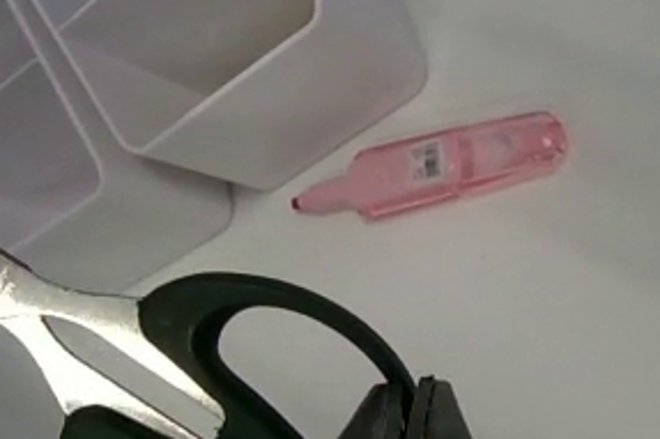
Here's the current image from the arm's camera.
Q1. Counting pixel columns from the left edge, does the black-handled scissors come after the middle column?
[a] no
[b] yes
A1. a

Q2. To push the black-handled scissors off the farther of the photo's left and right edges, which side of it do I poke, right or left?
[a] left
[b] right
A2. a

